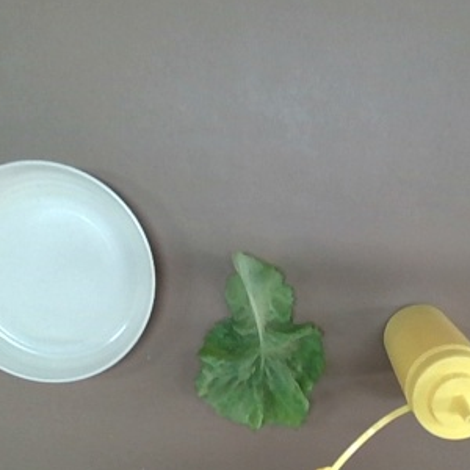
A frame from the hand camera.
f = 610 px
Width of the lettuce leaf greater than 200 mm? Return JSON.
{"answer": false}
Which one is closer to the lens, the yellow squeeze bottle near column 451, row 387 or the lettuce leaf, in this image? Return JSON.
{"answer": "yellow squeeze bottle"}
